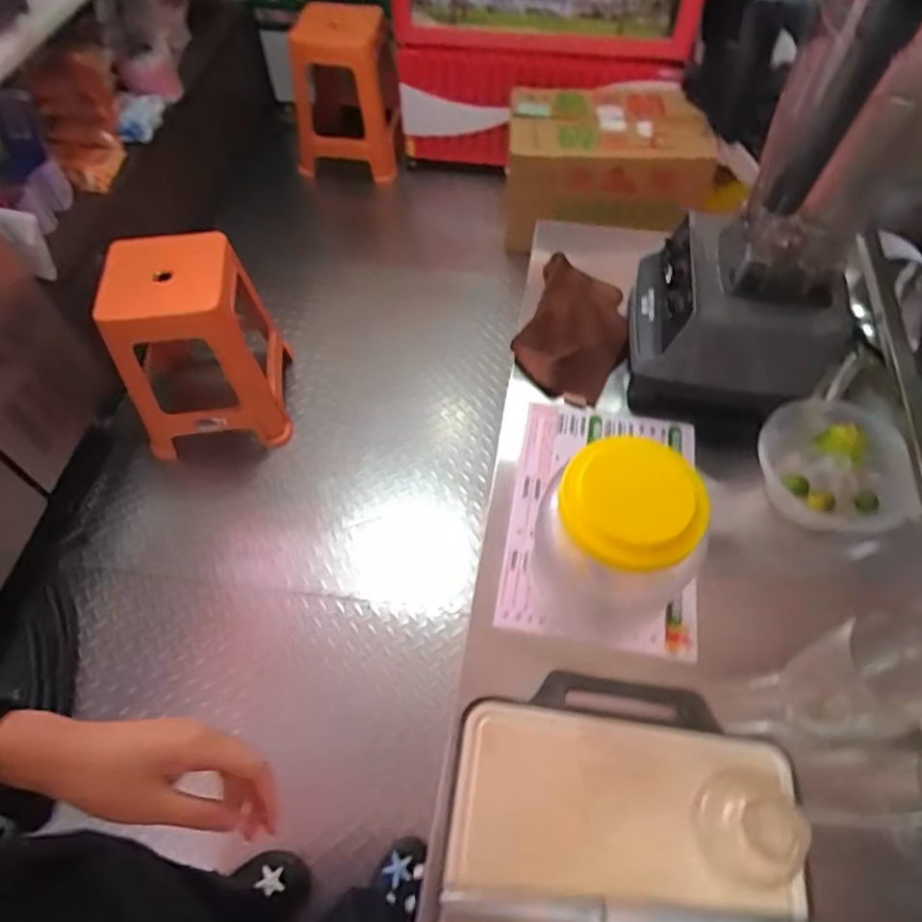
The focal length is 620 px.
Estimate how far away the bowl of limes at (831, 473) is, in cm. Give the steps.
Endpoints: (760, 466), (911, 466)
Real span ≈ 16.9 cm
Apparent span = 911 − 760 = 151 px
Depth = focal length × real span ÷ apparent span = 620 × 16.9 ÷ 151 = 69.4 cm
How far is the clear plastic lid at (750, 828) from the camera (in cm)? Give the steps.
Endpoints: (750, 768), (750, 887)
Real span ≈ 9.6 cm
Apparent span = 887 − 768 = 119 px
Depth = focal length × real span ÷ apparent span = 620 × 9.6 ÷ 119 = 50.0 cm
